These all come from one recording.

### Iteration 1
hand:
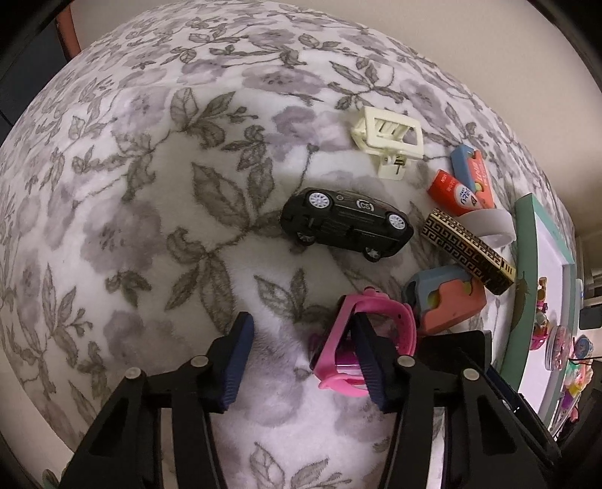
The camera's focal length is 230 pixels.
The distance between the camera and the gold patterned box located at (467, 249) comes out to 0.125 m.
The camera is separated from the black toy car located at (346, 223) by 0.115 m.
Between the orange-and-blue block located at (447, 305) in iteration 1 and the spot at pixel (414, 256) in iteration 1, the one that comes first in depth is the orange-and-blue block located at (447, 305) in iteration 1.

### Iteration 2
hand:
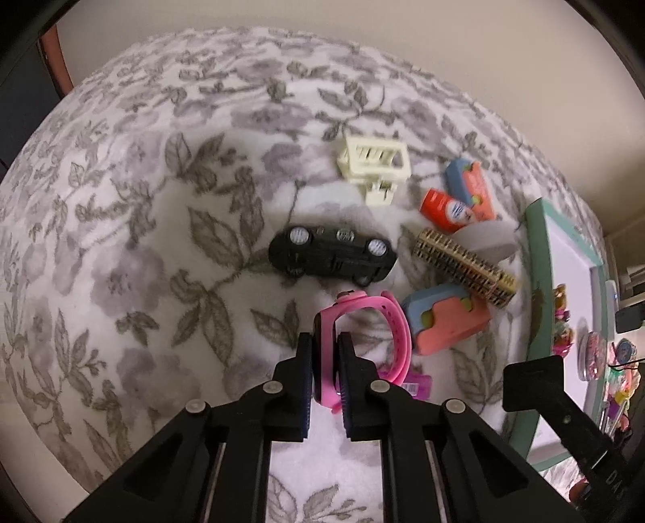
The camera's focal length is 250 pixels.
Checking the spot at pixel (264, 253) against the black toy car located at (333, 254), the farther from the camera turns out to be the spot at pixel (264, 253).

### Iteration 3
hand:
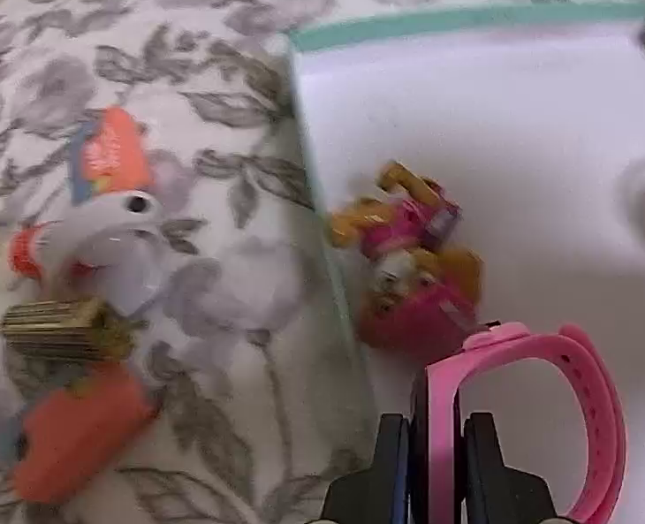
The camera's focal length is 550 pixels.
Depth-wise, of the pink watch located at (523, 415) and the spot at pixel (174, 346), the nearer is the pink watch located at (523, 415).
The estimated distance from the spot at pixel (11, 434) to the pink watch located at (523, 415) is 0.199 m.
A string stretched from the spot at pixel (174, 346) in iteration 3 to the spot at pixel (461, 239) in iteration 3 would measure 0.125 m.
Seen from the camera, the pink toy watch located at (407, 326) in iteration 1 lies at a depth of 0.118 m.
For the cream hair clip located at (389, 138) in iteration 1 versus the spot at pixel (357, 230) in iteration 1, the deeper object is the cream hair clip located at (389, 138) in iteration 1.
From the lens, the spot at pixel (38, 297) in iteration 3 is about 0.235 m away.
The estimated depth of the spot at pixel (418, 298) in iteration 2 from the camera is 0.146 m.
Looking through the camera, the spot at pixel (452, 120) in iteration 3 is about 0.254 m away.
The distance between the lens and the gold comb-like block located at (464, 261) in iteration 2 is 0.141 m.
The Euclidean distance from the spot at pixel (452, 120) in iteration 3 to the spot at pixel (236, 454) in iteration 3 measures 0.180 m.
